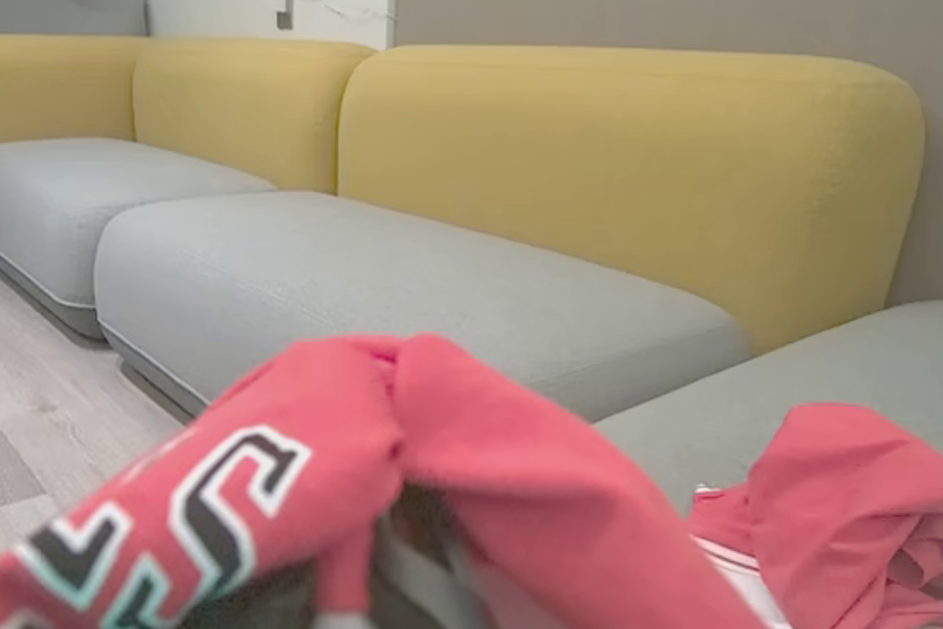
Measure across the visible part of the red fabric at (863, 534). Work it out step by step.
Real span ≈ 12.3 cm
Edges: (787, 616), (940, 454)
Apparent span = sqrt((940 - 787)^2 + (616 - 454)^2) = 223 px
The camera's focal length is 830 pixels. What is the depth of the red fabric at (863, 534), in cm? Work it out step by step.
Depth = focal length * real span / apparent span = 830 * 12.3 / 223 = 45.8 cm
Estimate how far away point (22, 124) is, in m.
2.626
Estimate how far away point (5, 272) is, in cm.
240.4
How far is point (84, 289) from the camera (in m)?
1.812
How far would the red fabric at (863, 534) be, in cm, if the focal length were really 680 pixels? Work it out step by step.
Depth = focal length * real span / apparent span = 680 * 12.3 / 223 = 37.5 cm
